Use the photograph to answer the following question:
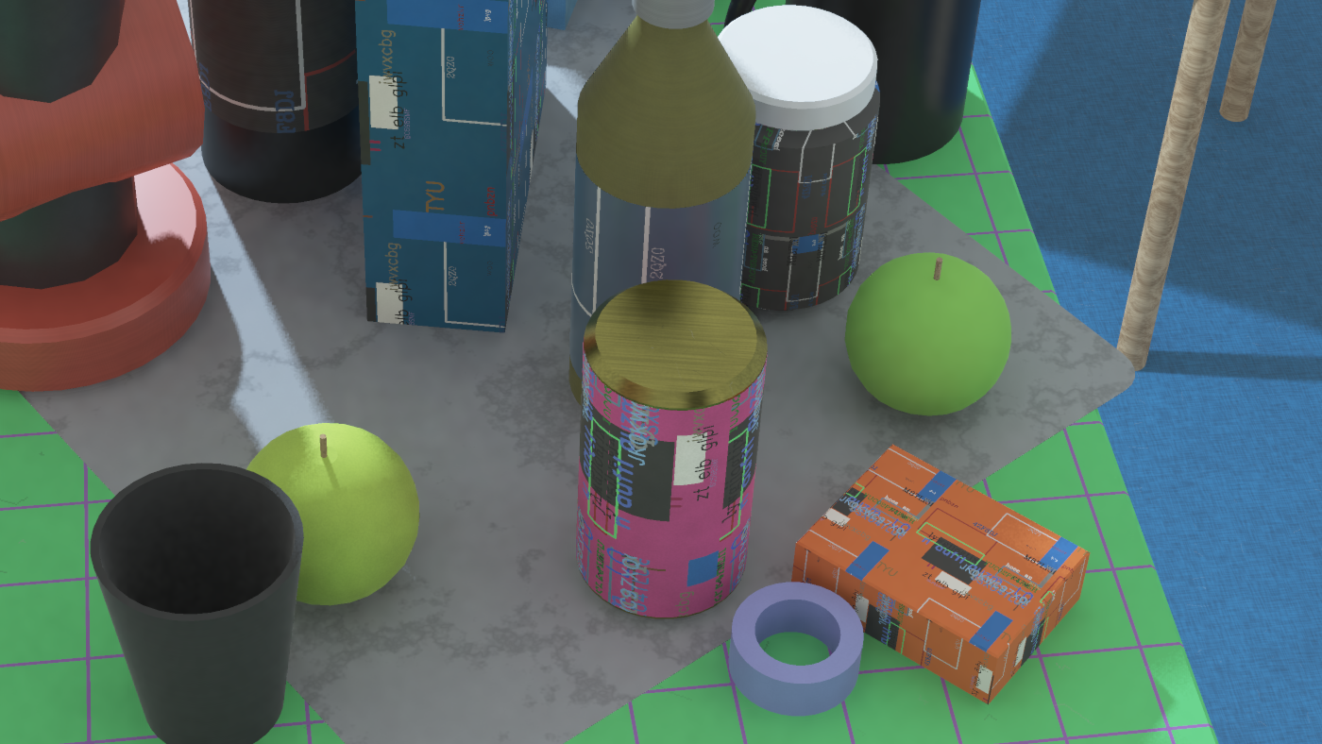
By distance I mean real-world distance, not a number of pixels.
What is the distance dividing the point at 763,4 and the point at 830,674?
425mm

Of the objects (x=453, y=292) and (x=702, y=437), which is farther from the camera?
(x=453, y=292)

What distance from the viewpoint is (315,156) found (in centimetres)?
122.3

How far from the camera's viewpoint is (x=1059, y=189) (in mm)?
2686

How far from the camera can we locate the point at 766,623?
1.068 m

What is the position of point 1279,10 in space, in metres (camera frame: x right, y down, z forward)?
(0.632, -0.369, 2.899)

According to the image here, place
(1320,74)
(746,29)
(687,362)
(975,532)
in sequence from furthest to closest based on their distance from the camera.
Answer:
(1320,74) > (746,29) > (975,532) > (687,362)

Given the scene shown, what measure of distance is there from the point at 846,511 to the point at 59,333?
0.320 meters

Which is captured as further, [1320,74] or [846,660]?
[1320,74]

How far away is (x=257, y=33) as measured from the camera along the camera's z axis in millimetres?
1172

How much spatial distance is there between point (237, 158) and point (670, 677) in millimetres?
323

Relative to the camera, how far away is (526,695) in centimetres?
105.1

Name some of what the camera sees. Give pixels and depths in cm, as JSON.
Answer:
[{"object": "box", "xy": [942, 571], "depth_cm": 106.5}, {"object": "jar", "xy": [805, 151], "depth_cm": 113.4}]

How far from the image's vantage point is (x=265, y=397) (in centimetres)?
115.3

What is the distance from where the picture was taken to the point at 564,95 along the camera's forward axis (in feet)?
4.260

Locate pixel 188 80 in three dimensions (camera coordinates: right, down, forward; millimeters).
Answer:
(-183, -113, 1097)

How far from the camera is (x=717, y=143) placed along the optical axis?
41.33 inches

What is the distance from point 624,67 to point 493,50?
6.3cm
